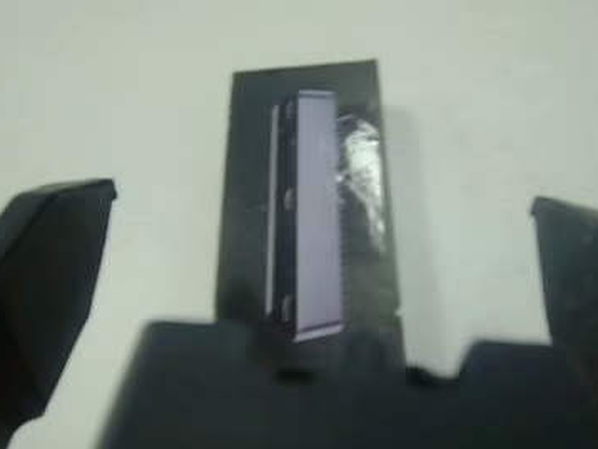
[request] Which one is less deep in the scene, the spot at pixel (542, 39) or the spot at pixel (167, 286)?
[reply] the spot at pixel (167, 286)
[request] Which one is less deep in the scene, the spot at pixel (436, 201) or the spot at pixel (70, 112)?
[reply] the spot at pixel (436, 201)
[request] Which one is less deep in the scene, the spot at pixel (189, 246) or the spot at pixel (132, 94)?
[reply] the spot at pixel (189, 246)
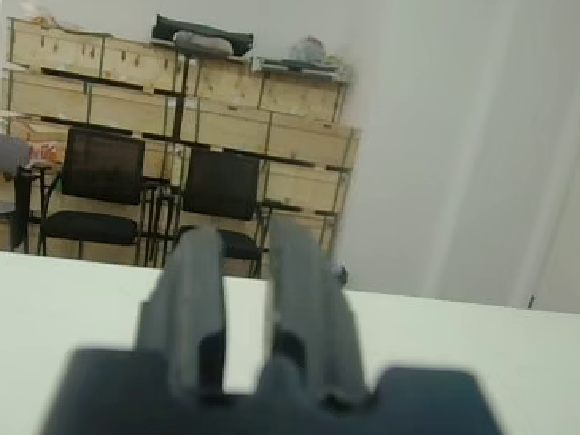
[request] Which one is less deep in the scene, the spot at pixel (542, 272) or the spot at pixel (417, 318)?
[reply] the spot at pixel (417, 318)
